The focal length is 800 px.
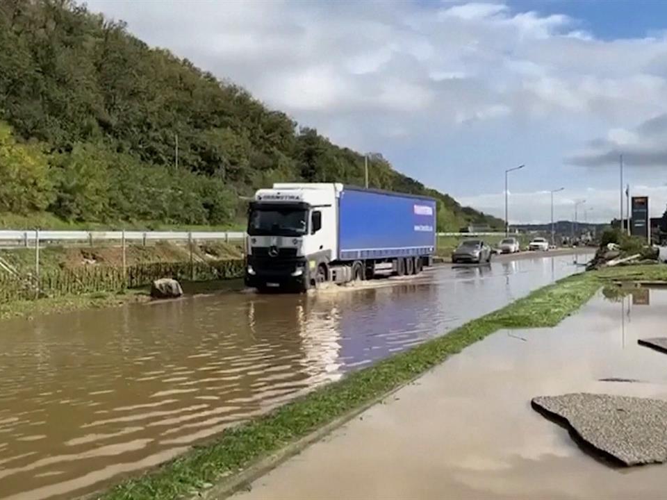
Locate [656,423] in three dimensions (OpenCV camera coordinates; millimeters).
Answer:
(3142, 1695, 7762)

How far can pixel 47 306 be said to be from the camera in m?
21.4

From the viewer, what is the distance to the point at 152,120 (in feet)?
245

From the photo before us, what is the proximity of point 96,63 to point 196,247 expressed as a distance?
152ft

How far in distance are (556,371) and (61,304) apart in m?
15.2

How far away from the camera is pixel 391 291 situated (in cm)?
2865

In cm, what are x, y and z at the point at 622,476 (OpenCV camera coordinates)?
(228, 179, 631)

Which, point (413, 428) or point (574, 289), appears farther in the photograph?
point (574, 289)

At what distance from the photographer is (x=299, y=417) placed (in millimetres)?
8213

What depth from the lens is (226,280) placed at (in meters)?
33.0

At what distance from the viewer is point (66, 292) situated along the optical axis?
2454 centimetres

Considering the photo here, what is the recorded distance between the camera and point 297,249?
27.0m

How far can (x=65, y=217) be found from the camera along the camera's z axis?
41715 millimetres

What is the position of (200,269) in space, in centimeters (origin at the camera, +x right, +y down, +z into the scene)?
(-538, 80, 3269)

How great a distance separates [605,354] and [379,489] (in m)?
7.40

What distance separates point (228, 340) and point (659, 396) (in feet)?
28.2

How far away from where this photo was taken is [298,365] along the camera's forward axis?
12.5 m

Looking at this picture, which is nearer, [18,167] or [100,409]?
[100,409]

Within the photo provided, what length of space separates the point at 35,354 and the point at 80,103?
56425 millimetres

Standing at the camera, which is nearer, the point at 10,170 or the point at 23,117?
the point at 10,170

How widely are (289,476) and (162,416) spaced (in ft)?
10.2

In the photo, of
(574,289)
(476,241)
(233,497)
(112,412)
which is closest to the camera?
(233,497)

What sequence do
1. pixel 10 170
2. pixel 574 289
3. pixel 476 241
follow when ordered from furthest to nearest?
pixel 476 241
pixel 10 170
pixel 574 289
